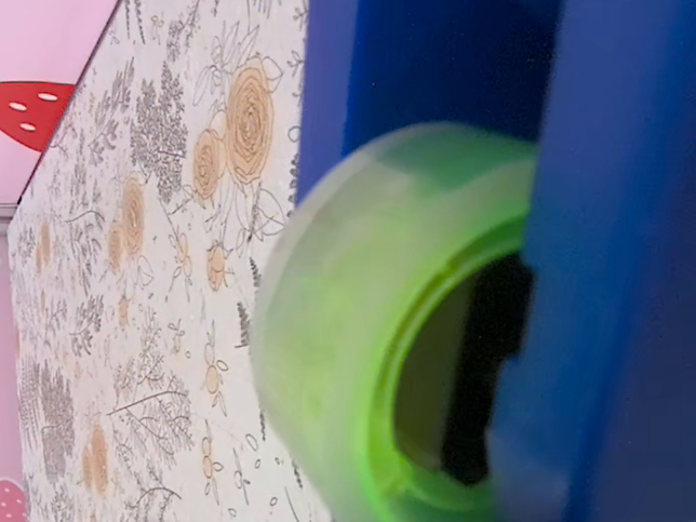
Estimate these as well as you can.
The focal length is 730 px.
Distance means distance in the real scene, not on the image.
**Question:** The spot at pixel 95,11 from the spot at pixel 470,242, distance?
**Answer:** about 46.9 cm

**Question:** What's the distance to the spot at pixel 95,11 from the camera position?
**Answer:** about 47.3 cm

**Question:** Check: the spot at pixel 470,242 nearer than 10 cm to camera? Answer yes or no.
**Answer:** yes

